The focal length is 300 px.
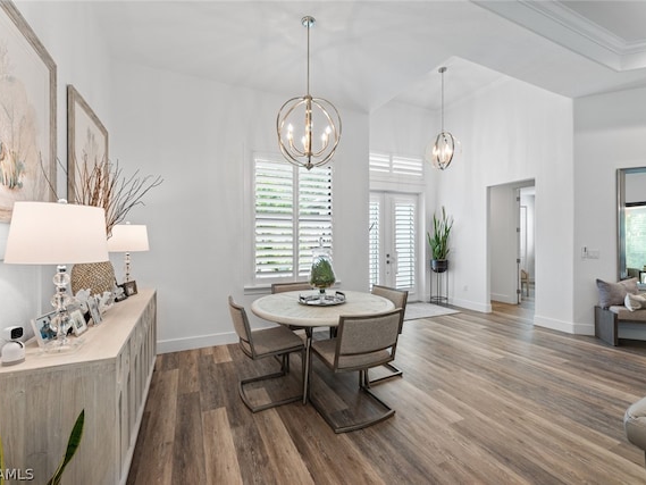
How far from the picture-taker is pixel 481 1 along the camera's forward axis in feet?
7.86

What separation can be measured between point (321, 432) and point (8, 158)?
2.29 meters

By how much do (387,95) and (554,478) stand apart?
160 inches

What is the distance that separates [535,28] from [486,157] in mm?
2841

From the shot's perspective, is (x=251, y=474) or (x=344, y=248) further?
(x=344, y=248)

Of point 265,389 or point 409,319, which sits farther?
point 409,319

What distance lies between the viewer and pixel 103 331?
5.28 feet

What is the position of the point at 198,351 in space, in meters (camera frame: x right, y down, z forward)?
(-1.46, 1.27, 3.51)

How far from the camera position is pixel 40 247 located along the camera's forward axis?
44.7 inches

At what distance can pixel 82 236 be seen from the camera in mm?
1230

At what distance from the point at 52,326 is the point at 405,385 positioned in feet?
8.42

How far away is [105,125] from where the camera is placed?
3038 mm

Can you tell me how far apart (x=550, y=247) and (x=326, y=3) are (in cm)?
438

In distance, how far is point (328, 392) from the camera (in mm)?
2601

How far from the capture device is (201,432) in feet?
6.77

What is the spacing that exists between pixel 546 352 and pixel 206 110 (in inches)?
193

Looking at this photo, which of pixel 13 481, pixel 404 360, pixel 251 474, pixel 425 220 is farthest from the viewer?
pixel 425 220

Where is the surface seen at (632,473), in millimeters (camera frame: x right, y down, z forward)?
(1713, 1275, 1717)

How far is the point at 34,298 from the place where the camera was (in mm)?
1592

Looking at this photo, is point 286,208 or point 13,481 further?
point 286,208

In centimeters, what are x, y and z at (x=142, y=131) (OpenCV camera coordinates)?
(-201, -124, 334)

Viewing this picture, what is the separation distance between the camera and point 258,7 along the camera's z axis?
8.31 ft

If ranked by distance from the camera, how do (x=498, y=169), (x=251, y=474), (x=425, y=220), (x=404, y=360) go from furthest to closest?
(x=425, y=220) > (x=498, y=169) > (x=404, y=360) > (x=251, y=474)
